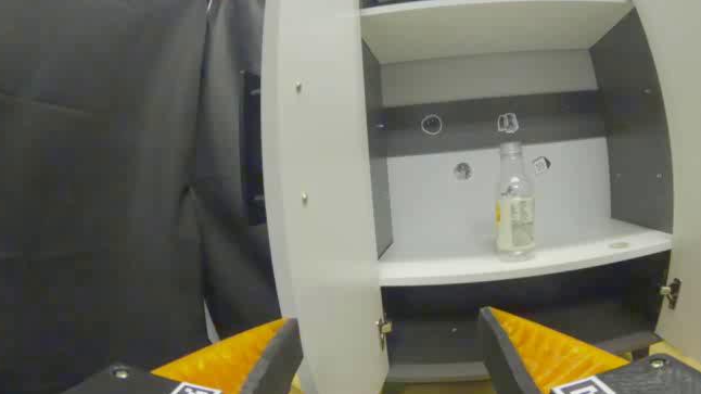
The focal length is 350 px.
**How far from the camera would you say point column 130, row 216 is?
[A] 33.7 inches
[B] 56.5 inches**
A

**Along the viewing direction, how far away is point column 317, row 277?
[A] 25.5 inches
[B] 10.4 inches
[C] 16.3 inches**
B

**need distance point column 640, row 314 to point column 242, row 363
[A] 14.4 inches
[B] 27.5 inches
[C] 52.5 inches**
B

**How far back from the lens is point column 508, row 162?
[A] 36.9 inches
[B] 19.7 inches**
B

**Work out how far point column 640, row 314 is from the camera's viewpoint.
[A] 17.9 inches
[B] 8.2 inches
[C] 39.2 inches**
A

